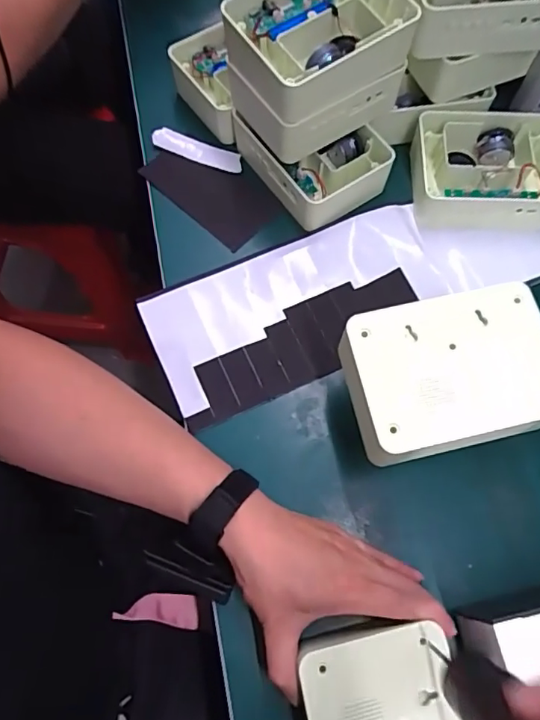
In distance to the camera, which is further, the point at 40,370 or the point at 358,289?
the point at 358,289

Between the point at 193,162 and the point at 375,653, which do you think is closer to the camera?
the point at 375,653

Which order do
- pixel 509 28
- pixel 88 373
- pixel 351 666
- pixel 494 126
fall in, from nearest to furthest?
pixel 351 666 → pixel 88 373 → pixel 509 28 → pixel 494 126

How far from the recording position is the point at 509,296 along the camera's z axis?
1.213 ft

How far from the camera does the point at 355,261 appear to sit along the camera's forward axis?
19.98 inches

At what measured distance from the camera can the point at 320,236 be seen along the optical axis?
51.5cm

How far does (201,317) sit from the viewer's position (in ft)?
1.59

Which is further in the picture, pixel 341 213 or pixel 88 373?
pixel 341 213

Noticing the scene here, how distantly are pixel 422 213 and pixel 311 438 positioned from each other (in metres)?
0.24

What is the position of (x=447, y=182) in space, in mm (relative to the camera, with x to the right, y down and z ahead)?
(180, -180, 524)

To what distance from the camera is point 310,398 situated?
46.1 centimetres

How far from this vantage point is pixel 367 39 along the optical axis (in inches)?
16.55

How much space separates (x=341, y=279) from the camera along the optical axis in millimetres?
501

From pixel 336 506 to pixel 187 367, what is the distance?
0.583 ft

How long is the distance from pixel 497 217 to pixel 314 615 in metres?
0.40

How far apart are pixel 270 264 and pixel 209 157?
0.14 metres

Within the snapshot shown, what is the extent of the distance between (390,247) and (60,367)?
0.31 m

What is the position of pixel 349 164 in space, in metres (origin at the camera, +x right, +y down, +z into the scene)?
(0.077, -0.189, 0.504)

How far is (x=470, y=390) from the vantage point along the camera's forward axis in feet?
1.15

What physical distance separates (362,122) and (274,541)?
0.39 meters

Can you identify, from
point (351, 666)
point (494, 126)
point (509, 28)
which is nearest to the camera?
point (351, 666)

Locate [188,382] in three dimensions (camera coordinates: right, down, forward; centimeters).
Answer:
(-7.1, 2.0, 46.4)

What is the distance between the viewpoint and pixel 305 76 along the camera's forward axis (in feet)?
1.36
